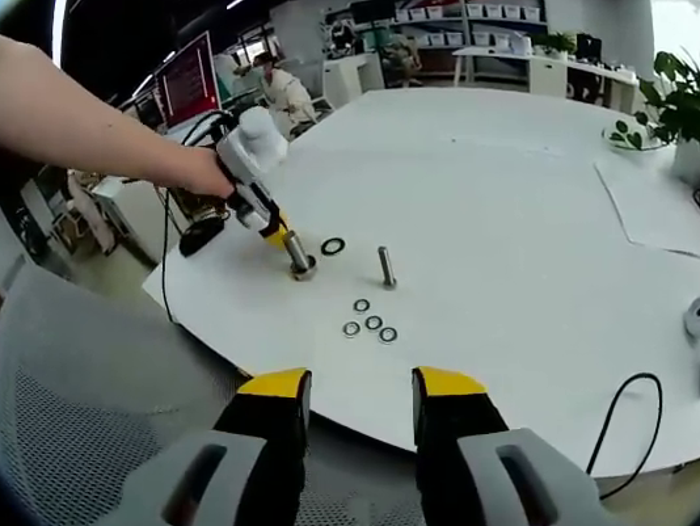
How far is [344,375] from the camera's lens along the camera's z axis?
262 millimetres

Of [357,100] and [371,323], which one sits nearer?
[371,323]

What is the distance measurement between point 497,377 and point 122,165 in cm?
43.4

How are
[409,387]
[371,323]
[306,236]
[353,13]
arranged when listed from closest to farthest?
[409,387] → [371,323] → [306,236] → [353,13]

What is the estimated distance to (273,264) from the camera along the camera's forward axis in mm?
407

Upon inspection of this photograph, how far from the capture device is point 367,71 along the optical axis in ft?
11.63

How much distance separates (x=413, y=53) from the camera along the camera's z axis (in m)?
3.77

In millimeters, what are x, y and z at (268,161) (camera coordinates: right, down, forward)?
(-93, -113, 290)

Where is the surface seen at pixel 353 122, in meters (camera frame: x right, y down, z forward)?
(0.010, -0.438, 0.789)

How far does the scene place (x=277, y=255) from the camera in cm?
42.0

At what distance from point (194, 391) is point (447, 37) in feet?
19.80

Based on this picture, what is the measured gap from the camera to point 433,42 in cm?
398.4

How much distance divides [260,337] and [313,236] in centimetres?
18.0

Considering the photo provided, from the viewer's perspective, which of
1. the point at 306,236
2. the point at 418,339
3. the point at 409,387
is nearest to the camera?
the point at 409,387

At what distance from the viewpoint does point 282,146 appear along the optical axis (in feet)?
0.96

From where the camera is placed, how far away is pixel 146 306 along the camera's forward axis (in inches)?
16.80

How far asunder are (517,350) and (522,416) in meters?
0.07

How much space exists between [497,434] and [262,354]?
0.29 m

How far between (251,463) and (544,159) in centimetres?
62.6

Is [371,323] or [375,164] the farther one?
[375,164]

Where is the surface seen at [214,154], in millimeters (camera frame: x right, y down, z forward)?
(-161, -126, 281)

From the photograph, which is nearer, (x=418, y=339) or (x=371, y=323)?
(x=418, y=339)

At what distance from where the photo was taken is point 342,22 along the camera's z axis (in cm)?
355.3
